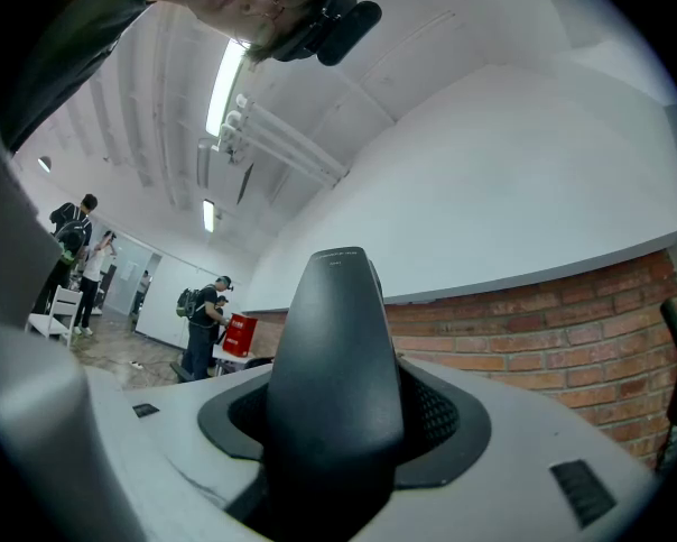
est. distance the spot at pixel <280, 277> to the telephone at <331, 368>: 6.6 feet
est. distance the spot at pixel <466, 324> to the spot at pixel <342, 235>: 2.9 feet
est. distance the spot at pixel <242, 248> to the spot at pixel <216, 254>: 2.2 feet
